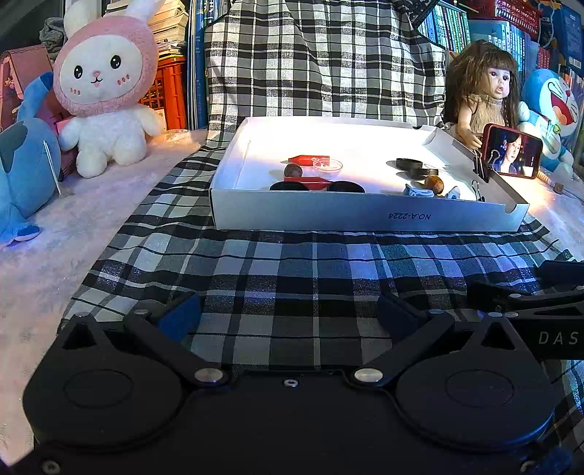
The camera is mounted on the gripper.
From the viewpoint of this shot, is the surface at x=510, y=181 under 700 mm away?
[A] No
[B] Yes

B

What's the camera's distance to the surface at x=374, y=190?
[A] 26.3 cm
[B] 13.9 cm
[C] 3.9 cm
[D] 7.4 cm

A

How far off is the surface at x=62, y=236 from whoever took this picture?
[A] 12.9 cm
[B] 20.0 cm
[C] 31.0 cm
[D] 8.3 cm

B

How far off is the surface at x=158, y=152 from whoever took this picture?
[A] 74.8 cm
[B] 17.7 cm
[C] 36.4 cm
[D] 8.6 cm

C

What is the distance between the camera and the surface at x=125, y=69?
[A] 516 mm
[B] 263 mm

B

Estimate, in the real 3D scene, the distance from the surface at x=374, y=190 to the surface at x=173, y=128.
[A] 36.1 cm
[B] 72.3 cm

A

